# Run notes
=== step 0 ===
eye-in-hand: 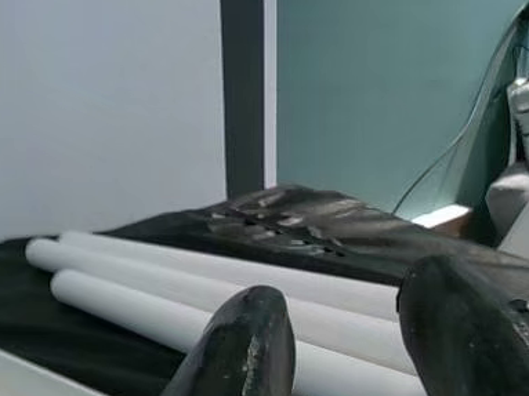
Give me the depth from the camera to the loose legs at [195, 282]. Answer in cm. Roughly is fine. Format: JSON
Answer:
{"value_cm": 39}
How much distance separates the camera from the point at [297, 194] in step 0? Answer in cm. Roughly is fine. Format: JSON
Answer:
{"value_cm": 72}
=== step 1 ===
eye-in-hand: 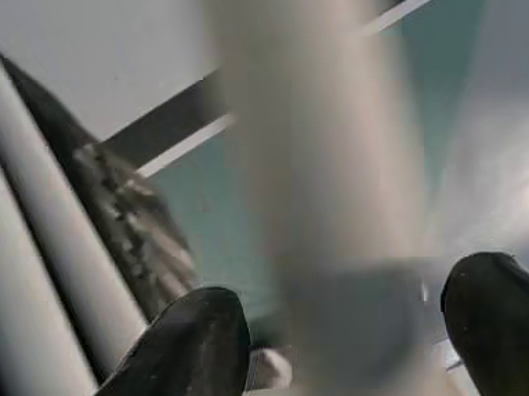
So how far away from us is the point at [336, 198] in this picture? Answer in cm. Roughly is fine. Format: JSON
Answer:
{"value_cm": 9}
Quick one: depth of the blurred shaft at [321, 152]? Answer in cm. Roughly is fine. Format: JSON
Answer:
{"value_cm": 9}
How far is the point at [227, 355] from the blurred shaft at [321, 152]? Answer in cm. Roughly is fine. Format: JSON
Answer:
{"value_cm": 4}
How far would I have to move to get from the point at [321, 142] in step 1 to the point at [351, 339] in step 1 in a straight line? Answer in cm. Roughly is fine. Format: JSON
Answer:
{"value_cm": 3}
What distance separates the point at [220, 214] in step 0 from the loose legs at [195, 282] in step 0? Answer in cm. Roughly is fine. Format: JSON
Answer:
{"value_cm": 24}
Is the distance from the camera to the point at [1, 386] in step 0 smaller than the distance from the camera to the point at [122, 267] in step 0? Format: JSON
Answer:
{"value": true}
